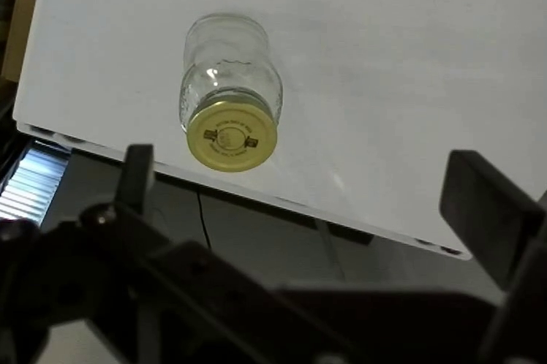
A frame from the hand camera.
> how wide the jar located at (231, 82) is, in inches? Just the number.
3.0
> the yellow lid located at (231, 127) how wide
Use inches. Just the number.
2.5
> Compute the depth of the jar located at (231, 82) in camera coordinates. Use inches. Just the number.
15.4
